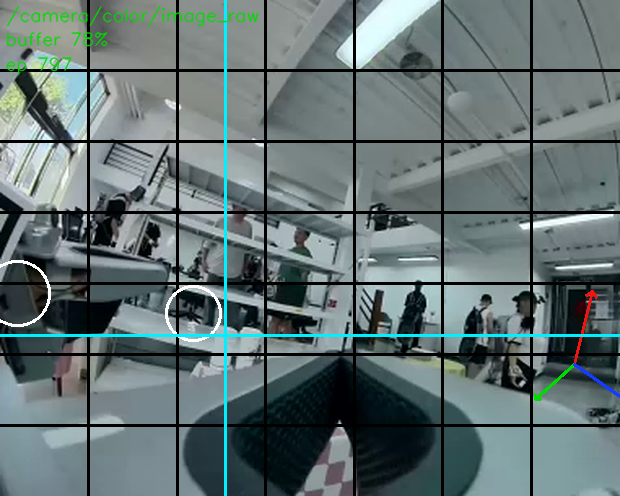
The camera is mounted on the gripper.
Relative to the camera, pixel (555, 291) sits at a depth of 4.20 m.
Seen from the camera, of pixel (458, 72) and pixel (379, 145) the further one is pixel (379, 145).
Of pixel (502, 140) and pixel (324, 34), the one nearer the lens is pixel (324, 34).
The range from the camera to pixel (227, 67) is 1.91 m.
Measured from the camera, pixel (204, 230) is 1.69 m away.
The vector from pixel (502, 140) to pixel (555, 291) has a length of 5.26 m.
